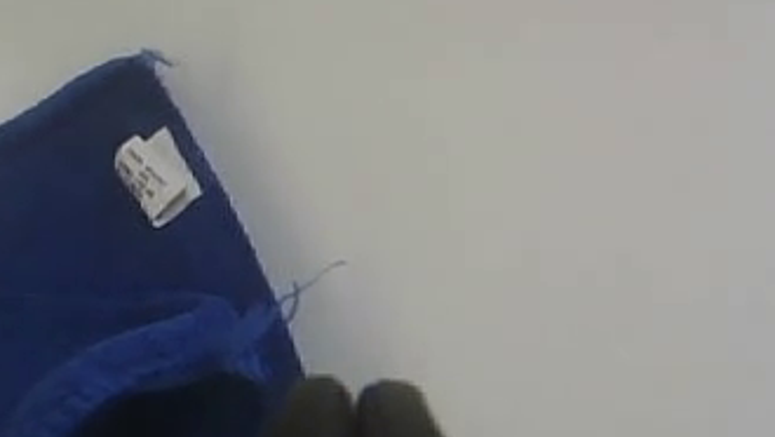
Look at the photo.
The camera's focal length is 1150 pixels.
Operator: how wide the white label is? A rough figure will do.
Robot: 2 cm
Operator: Please tell me the depth of the white label as seen from the camera.
(1) 34 cm
(2) 73 cm
(3) 15 cm
(4) 7 cm
Robot: 1
